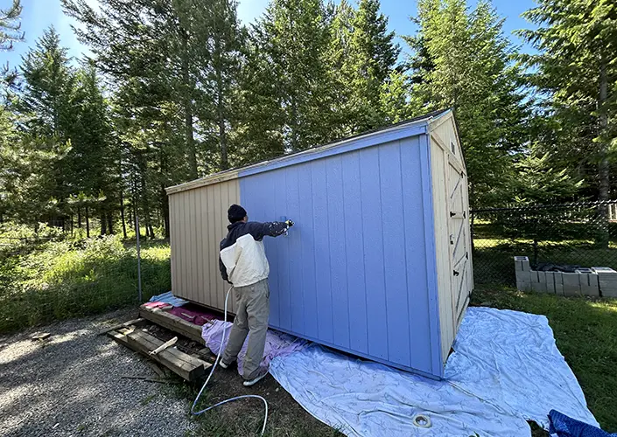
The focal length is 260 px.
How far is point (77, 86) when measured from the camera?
12.9 metres

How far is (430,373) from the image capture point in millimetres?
2168

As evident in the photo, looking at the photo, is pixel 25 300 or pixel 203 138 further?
pixel 203 138

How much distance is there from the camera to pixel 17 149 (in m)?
5.68

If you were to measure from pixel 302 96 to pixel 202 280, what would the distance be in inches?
296

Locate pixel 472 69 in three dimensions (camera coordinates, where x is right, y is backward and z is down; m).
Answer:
(4.47, -7.15, -4.08)

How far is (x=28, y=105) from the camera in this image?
39.2 feet

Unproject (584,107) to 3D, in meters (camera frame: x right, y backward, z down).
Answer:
(8.46, -8.03, -3.40)

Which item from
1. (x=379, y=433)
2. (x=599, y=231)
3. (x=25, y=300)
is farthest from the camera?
(x=599, y=231)

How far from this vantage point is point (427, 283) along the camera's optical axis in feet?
6.95

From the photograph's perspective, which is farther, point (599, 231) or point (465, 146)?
point (465, 146)

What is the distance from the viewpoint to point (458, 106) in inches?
284

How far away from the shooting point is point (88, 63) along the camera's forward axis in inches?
414

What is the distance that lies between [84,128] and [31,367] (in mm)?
13675

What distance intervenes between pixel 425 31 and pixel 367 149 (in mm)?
10380

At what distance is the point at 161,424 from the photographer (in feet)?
6.47

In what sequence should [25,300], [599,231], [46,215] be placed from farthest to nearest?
[46,215], [599,231], [25,300]

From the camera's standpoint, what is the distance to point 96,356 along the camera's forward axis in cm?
311

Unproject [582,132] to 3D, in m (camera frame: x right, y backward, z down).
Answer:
(9.07, -8.66, -2.85)

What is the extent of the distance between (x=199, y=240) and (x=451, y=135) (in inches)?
154

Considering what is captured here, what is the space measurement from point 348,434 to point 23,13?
8.58m

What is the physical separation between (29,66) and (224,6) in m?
10.3

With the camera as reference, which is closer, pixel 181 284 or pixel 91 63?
pixel 181 284
